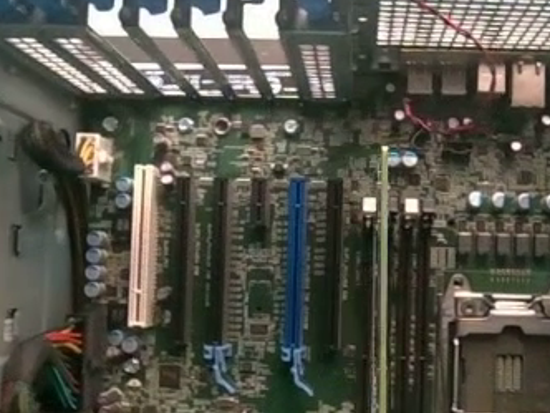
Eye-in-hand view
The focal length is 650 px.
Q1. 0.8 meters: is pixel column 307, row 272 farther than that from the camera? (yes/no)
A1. No.

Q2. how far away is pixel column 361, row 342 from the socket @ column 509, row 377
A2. The actual distance between the socket @ column 509, row 377 and pixel column 361, row 342 is close to 8.1 centimeters.

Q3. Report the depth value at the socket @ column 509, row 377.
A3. From the viewpoint of this photo, the socket @ column 509, row 377 is 33.2 centimeters away.

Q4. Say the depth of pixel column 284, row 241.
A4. In this image, the depth of pixel column 284, row 241 is roughly 35.8 centimeters.

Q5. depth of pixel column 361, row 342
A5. The range from the camera to pixel column 361, row 342 is 34.6 centimeters.

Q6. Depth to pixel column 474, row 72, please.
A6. Pixel column 474, row 72 lies at roughly 33.9 centimeters from the camera.

